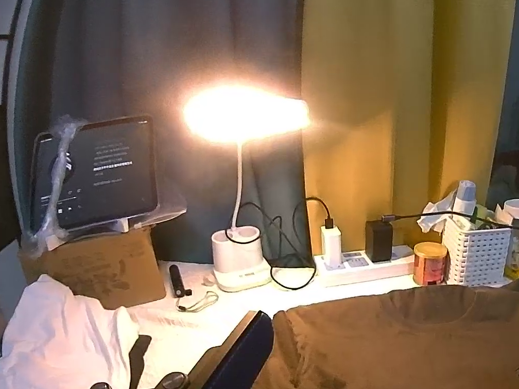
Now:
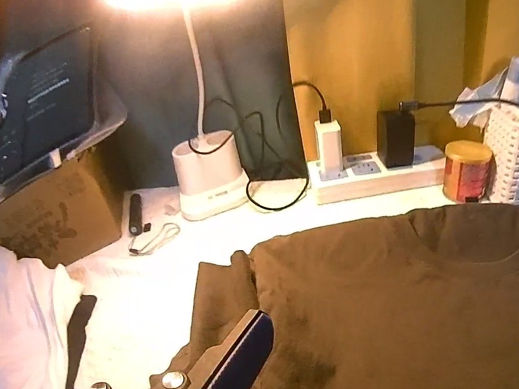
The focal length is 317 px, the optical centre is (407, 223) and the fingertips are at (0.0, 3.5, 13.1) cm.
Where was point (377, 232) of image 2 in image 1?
[369, 305]
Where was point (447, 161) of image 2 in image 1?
[415, 257]
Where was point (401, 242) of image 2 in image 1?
[385, 311]
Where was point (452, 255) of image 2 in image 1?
[419, 320]
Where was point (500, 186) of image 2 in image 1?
[453, 273]
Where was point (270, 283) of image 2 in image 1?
[303, 332]
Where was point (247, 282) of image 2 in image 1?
[288, 331]
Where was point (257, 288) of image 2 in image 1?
[295, 334]
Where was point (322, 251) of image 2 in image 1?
[333, 315]
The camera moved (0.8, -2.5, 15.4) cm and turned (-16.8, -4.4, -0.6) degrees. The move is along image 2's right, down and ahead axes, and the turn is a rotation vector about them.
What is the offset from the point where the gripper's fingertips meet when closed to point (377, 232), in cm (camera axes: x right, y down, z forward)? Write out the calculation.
Same point in image 1: (369, 305)
Lens distortion: too large to triangulate
Depth ≈ 29.6 cm
Right of the camera = (x − centre x) × depth ÷ focal length = (377 − 407) × 29.6 ÷ 317 = -2.8 cm
Down from the camera = (y − centre y) × depth ÷ focal length = (232 − 223) × 29.6 ÷ 317 = 0.8 cm
From the fingertips = (right, down, depth) − fingertips = (-2.8, 0.8, 29.6) − (0.0, 3.5, 13.1) = (-2.8, -2.7, 16.5) cm
Between the fingers? no
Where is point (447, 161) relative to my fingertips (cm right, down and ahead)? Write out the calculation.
Same point in image 1: (415, 257)
Lens distortion: small
With the camera's turn undone = (415, 257) rotated by (16.8, 4.4, 0.6) degrees = (440, 163)
Parallax in x = 440 − 447 = -7 px, too small to triangulate
Depth ≈ 36.2 cm
Right of the camera ≈ 4.7 cm
Down from the camera ≈ -7.3 cm
From the fingertips = (right, down, depth) − fingertips = (4.7, -7.3, 36.2) − (0.0, 3.5, 13.1) = (4.7, -10.8, 23.1) cm
Between the fingers? no
